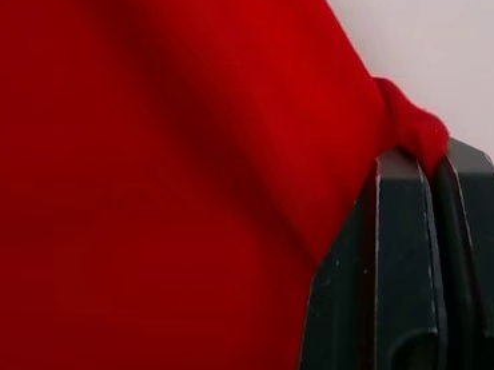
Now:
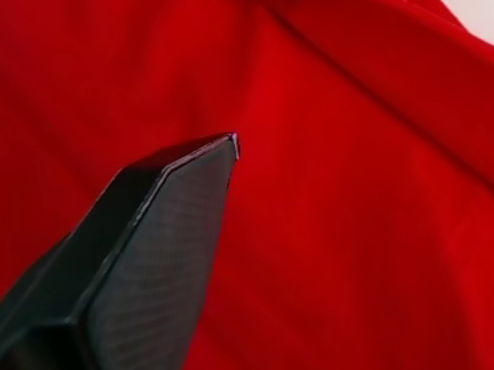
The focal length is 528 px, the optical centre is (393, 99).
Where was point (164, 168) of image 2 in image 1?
on the gripper
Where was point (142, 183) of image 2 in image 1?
on the gripper
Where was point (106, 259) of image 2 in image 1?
on the gripper
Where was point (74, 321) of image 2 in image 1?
on the gripper
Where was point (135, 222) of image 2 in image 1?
on the gripper
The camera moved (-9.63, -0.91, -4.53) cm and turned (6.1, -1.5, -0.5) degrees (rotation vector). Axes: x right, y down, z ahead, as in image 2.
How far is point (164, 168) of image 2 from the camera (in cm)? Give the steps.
Match in image 1: it moves with the camera, so can't triangulate
Depth ≈ 7.3 cm
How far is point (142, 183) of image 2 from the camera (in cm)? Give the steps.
Match in image 1: it moves with the camera, so can't triangulate
Depth ≈ 6.9 cm
